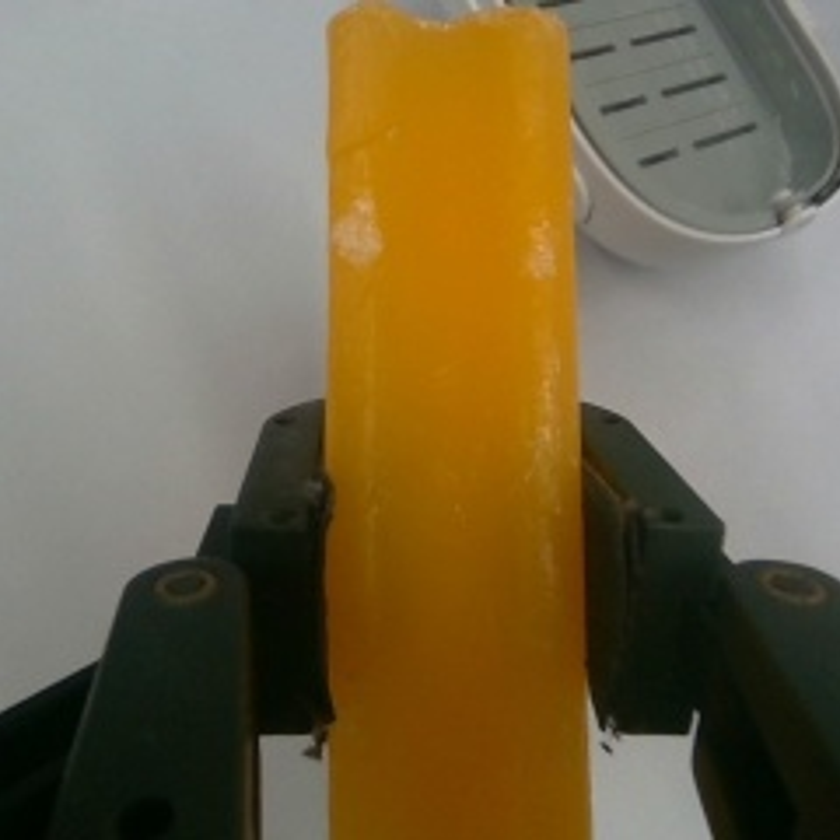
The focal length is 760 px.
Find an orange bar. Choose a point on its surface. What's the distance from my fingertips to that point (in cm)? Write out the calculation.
Where the fingertips would meet: at (436, 463), depth ≈ 11.2 cm
Orange bar: at (453, 390), depth ≈ 8.4 cm
Forward = object depth - fingertip depth = 8.4 - 11.2 = -2.8 cm
Right of the fingertips ≈ 0.0 cm
Down from the fingertips ≈ -1.0 cm
Total distance = sqrt(forward^2 + right^2 + down^2) = sqrt((-2.8)^2 + 0.0^2 + (-1.0)^2) = 3.0 cm
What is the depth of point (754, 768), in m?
0.063
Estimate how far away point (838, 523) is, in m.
0.213
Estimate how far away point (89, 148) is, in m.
0.223
